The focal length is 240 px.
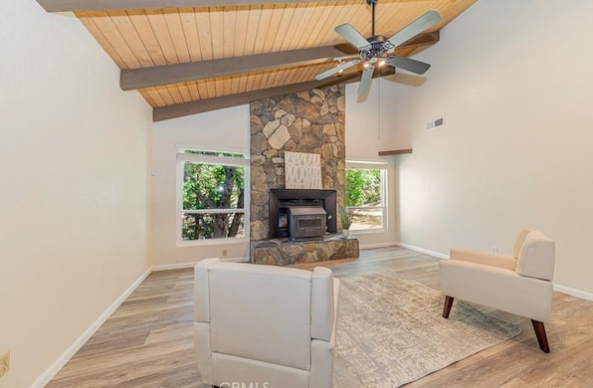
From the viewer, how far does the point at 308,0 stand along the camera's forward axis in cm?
200

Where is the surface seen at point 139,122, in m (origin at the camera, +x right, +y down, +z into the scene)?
(-2.13, -0.97, 3.31)

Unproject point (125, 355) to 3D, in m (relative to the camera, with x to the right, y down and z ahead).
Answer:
(-1.32, 1.25, 1.92)

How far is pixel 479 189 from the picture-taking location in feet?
13.2

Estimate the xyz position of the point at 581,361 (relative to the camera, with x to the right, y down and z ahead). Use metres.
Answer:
(2.12, 1.25, 1.82)

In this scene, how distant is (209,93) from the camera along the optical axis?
153 inches

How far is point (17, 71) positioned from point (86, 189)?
3.15 feet

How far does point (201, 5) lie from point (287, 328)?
219 centimetres

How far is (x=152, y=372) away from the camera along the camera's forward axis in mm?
1740

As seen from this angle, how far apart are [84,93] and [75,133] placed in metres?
0.39

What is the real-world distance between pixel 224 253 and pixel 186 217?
3.04 feet

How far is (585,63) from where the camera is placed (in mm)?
2819

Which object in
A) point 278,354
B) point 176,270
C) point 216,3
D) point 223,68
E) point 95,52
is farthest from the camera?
point 176,270

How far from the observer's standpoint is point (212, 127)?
14.3 feet

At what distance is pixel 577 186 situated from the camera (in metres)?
2.94

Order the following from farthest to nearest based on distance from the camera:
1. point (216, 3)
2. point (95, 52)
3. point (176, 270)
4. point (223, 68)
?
point (176, 270)
point (223, 68)
point (95, 52)
point (216, 3)

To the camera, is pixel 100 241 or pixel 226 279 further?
pixel 100 241

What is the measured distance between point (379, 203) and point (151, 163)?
4.82m

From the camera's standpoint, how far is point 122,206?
9.17 feet

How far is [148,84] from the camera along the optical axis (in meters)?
2.71

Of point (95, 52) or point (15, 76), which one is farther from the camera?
point (95, 52)

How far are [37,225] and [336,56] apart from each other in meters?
3.59

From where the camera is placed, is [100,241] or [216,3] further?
[100,241]
